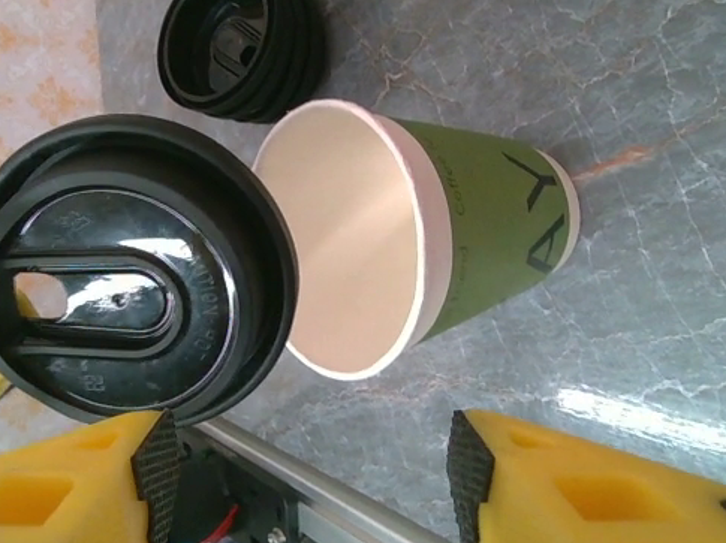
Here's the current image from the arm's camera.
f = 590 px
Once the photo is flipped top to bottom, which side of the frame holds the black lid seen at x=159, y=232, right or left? left
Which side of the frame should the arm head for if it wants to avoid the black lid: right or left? right
